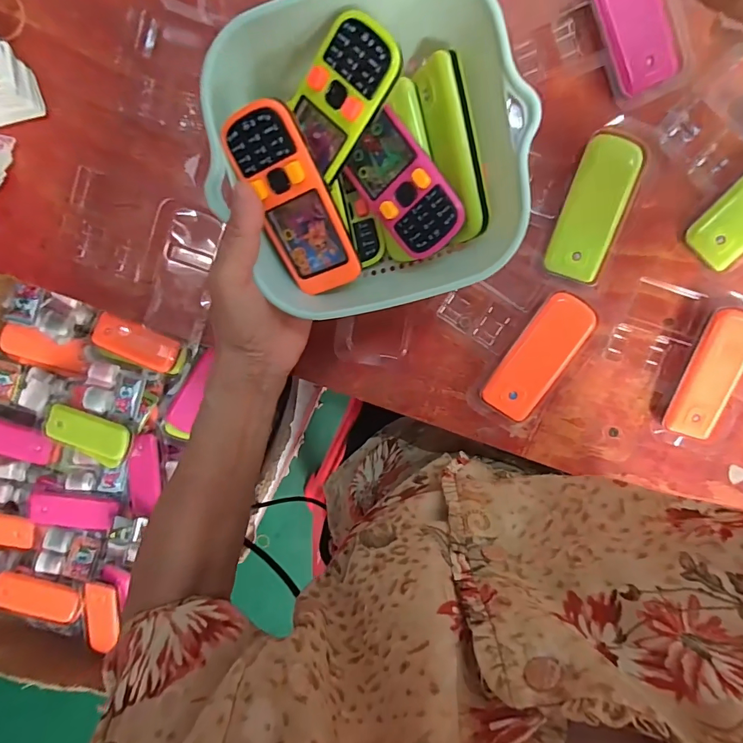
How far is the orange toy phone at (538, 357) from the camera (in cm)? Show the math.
Edge pixels: (580, 300), (497, 411)
Physical span across the view: about 11.3 cm
Span in pixels = sqrt((580 - 497)^2 + (411 - 300)^2) = 139 px
Focal length: about 430 px
Distance from the camera = focal length * physical span / span in pixels = 430 * 11.3 / 139 = 35.0 cm
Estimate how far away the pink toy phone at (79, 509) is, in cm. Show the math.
Edge pixels: (28, 504), (117, 514)
Physical span across the view: about 11.5 cm
Span in pixels = sqrt((117 - 28)^2 + (514 - 504)^2) = 90 px
Distance from the camera = focal length * physical span / span in pixels = 430 * 11.5 / 90 = 54.9 cm
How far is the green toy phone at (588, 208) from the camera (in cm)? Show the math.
Edge pixels: (624, 136), (566, 278)
Physical span across the view: about 11.7 cm
Span in pixels = sqrt((624 - 566)^2 + (278 - 136)^2) = 153 px
Distance from the camera = focal length * physical span / span in pixels = 430 * 11.7 / 153 = 32.9 cm
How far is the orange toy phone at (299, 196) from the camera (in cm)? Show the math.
Edge pixels: (245, 106), (333, 289)
Physical span across the view: about 11.7 cm
Span in pixels = sqrt((333 - 245)^2 + (289 - 106)^2) = 203 px
Distance from the camera = focal length * physical span / span in pixels = 430 * 11.7 / 203 = 24.8 cm
